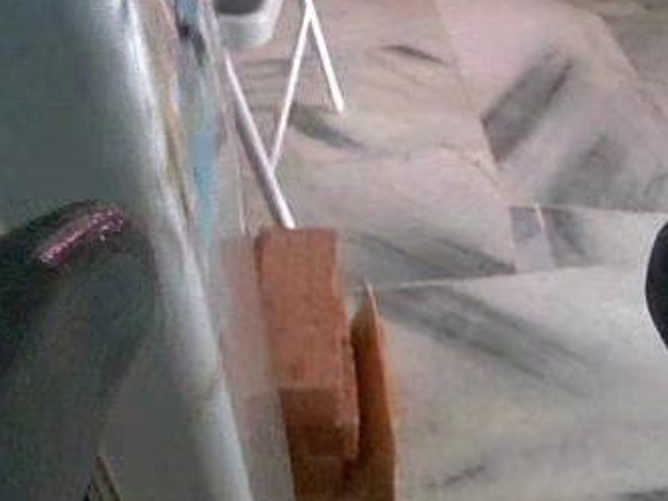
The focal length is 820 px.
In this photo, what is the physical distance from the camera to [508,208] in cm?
118.7

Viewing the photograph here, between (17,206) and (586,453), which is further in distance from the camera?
(586,453)

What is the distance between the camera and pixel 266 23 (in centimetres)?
85.7

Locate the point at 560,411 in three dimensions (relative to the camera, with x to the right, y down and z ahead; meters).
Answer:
(0.261, 0.185, 0.954)

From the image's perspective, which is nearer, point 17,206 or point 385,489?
point 17,206

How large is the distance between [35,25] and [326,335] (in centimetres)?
69.9

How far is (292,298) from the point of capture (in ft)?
2.70

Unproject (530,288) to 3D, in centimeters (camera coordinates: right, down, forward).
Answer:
(25.7, 5.0, 107.8)

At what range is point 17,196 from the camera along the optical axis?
12.3 centimetres

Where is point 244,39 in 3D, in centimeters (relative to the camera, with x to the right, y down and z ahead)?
(-9.3, -22.0, 84.6)

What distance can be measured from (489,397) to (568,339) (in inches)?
5.36

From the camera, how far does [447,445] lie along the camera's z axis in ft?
3.04

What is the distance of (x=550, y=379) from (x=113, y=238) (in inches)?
37.26

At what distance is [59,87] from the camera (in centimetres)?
11.2

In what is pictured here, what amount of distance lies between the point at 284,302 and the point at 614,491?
16.18 inches

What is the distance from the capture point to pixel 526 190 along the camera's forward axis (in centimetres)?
121.5

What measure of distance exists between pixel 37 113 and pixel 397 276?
0.99m

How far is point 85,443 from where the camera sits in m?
0.09

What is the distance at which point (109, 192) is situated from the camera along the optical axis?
12.5cm

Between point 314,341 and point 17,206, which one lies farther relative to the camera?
point 314,341

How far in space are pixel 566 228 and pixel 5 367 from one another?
114.4cm
